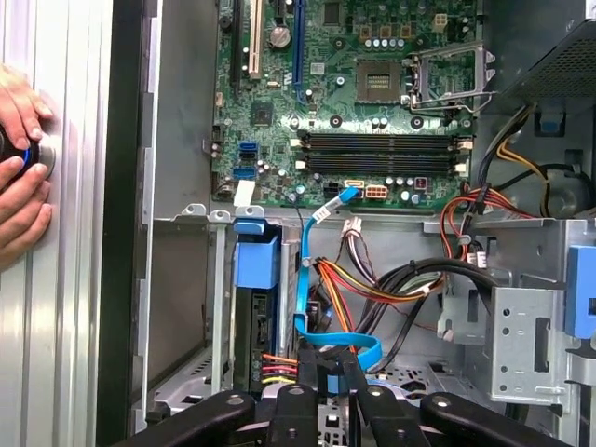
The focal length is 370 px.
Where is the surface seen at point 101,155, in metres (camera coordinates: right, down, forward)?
(-0.216, -0.079, 0.400)

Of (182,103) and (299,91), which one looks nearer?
(182,103)

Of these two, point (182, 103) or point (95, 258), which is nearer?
point (182, 103)

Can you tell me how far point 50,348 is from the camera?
0.404 m

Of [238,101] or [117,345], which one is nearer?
[117,345]

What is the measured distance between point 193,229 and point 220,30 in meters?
0.202

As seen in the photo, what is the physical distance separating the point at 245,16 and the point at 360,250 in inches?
10.00

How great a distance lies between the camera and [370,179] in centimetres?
34.5

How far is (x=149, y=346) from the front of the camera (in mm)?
250

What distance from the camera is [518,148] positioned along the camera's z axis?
13.41 inches

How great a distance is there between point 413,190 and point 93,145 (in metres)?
0.340

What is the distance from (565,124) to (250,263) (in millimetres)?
319

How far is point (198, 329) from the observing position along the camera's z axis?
35.1 cm

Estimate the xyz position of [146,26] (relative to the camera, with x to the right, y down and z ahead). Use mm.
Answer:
(-87, -116, 210)

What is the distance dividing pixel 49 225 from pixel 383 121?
37.2cm

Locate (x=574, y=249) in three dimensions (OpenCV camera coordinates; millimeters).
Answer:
(139, 10, 184)

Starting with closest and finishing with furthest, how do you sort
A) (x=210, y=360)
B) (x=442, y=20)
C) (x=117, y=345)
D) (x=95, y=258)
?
(x=117, y=345) → (x=210, y=360) → (x=442, y=20) → (x=95, y=258)

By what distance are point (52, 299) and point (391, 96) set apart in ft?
1.368

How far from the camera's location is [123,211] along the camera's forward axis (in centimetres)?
20.8

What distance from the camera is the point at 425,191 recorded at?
33.9 cm

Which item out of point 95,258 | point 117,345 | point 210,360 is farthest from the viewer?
point 95,258

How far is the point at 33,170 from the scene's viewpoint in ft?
1.237

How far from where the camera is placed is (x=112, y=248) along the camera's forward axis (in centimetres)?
20.8
